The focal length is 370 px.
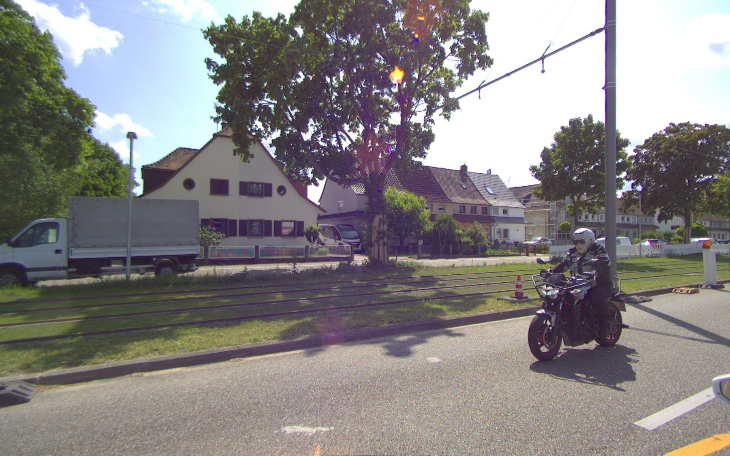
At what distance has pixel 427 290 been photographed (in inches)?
415

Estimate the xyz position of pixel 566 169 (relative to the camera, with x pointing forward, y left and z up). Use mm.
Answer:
(25366, -13461, 4015)

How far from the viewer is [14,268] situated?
11.0 metres

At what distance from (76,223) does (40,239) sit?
1.02 m

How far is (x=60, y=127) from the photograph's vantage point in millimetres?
11456

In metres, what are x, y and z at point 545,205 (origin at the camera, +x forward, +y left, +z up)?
(51.66, -24.47, 3.36)

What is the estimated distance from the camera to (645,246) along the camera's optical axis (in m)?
30.3

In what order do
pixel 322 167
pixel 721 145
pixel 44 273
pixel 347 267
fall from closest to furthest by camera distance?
pixel 44 273
pixel 347 267
pixel 322 167
pixel 721 145

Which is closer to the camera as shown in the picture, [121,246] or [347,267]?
[121,246]

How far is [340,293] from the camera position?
9.81 meters

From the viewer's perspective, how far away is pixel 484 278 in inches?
535

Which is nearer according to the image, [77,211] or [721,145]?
[77,211]

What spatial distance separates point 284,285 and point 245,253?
16286 mm

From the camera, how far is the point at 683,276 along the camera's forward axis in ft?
43.5

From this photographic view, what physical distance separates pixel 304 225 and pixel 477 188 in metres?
27.6

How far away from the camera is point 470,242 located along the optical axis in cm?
3275

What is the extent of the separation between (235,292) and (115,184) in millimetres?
36322

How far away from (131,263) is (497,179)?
49363mm

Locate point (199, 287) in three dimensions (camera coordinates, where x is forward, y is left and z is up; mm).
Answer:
(10851, 4887, -1567)

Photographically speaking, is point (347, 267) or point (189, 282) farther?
point (347, 267)

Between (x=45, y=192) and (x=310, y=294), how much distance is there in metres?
16.3

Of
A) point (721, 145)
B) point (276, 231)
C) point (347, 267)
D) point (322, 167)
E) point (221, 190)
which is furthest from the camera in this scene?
point (721, 145)

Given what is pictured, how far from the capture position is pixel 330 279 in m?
13.1
